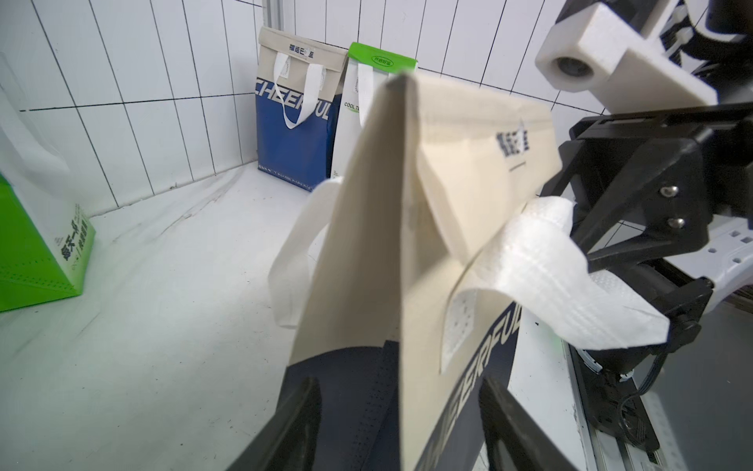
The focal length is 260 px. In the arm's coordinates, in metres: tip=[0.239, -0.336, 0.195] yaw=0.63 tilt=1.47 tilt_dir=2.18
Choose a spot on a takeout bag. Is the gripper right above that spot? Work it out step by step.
Takeout bag: pixel (456, 156)
Spot straight below the gripper: (389, 386)
Offset right in the image ~ 0.000 m
Offset up in the image ~ 0.002 m
Image right, in the arm's axes = (cos(yaw), sin(yaw)) = (cos(0.63), sin(0.63)) = (0.808, 0.589)
Image up, in the arm's axes = (-sin(yaw), cos(yaw)) = (-0.589, 0.808)
Move = offset right * image right + offset up * image up = 0.000 * (0.808, 0.589) + 0.002 * (-0.589, 0.808) = (-0.001, 0.002) m
Goal = tip + move = (0.239, -0.336) + (-0.001, 0.002) = (0.238, -0.334) m
Length of the move = sqrt((-0.001)**2 + 0.002**2) = 0.002 m
Lined up (within 0.02 m)? 0.002 < 0.02, so yes
